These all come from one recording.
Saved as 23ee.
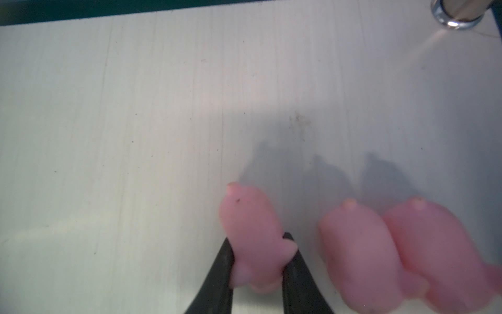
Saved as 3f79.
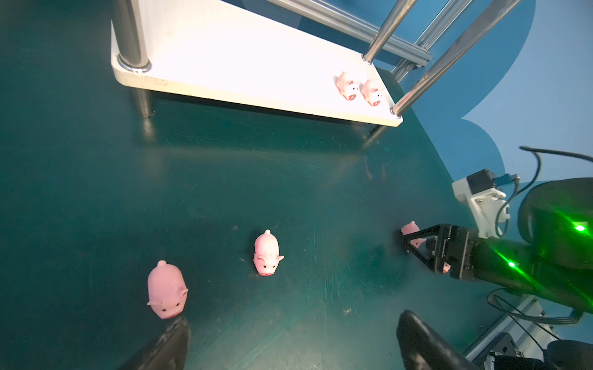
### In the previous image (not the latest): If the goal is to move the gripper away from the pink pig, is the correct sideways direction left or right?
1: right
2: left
2: left

